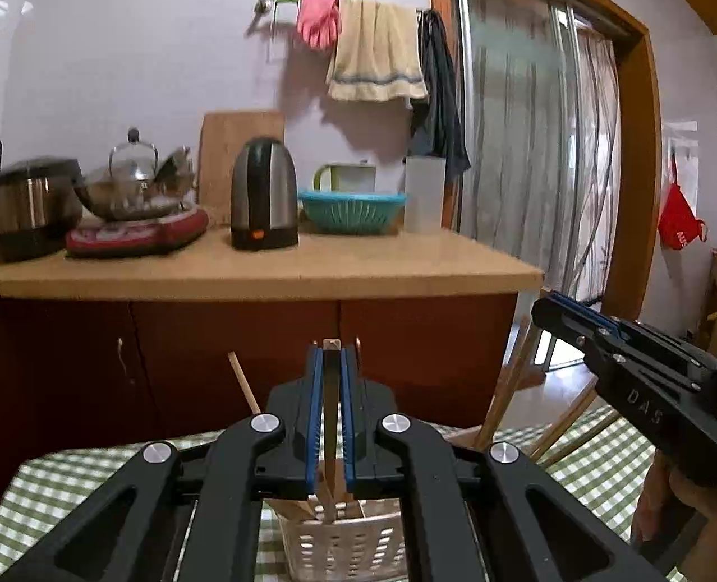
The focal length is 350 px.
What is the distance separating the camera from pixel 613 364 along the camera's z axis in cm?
11.5

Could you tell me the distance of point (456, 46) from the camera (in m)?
1.059

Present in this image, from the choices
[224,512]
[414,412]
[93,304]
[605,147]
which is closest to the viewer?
[224,512]

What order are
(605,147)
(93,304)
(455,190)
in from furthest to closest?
(605,147)
(455,190)
(93,304)

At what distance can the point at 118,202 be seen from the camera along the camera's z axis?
0.594m

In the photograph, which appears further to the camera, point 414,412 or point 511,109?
point 511,109

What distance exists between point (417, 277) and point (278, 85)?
779mm

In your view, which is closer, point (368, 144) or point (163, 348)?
point (163, 348)

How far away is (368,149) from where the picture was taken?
1.037m

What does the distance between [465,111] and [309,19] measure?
0.673 metres

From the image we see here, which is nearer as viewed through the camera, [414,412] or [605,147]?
[414,412]

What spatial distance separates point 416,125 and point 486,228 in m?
0.693

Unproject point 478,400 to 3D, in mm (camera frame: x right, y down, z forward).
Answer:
(273, 247, 724)

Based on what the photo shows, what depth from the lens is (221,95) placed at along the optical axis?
882 millimetres

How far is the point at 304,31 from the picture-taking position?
75.3cm

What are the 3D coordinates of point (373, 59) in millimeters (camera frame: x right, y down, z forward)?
(58, -683, 858)

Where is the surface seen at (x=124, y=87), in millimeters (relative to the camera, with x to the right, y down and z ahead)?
(-753, -659, 785)

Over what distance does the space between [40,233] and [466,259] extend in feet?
3.158

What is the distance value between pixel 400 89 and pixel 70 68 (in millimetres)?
1161

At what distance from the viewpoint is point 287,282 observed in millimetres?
526

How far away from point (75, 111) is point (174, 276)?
917 mm

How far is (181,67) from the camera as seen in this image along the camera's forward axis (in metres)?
0.816

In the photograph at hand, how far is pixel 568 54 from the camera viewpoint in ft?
3.804
